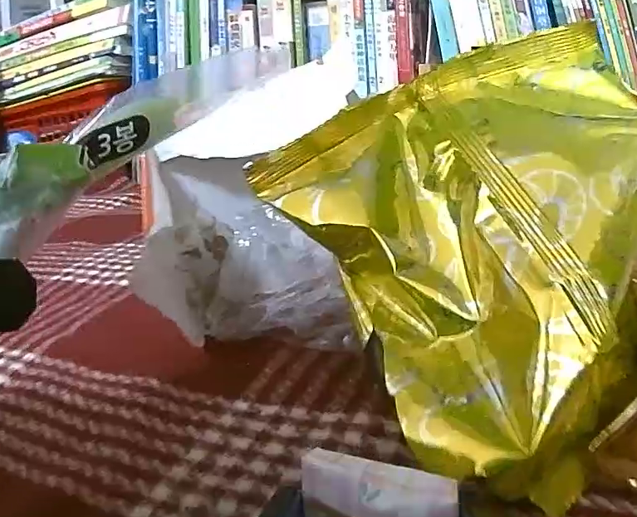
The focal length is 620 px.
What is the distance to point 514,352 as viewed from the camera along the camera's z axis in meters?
0.16

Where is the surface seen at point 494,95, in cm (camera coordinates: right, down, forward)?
(5.6, -5.5, 19.4)

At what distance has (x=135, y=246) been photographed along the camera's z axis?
453 millimetres

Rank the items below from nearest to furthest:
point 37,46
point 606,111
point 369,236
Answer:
point 606,111
point 369,236
point 37,46

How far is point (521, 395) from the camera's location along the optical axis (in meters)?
0.16

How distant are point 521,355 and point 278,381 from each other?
0.12 metres

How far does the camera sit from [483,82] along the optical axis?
199 mm

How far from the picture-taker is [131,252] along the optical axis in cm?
44.1

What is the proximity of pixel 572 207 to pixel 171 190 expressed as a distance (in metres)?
0.16

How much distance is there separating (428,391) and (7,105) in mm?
806

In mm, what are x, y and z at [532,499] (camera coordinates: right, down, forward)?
(62, 69, 163)

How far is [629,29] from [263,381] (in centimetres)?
55.5

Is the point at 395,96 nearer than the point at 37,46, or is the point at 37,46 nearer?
the point at 395,96

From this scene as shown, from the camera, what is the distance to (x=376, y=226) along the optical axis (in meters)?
0.20

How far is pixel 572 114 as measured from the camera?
0.18 meters

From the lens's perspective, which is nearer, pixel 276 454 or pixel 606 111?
pixel 606 111

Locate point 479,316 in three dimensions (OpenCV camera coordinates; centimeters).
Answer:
(4.7, 1.6, 17.5)

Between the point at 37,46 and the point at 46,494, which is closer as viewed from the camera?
the point at 46,494

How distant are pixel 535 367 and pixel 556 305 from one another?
1.8cm

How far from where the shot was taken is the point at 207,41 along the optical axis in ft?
2.31

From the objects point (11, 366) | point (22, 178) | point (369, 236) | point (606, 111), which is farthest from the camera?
point (11, 366)

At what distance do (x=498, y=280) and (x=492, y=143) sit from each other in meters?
0.04

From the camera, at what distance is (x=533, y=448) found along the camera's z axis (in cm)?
15.1
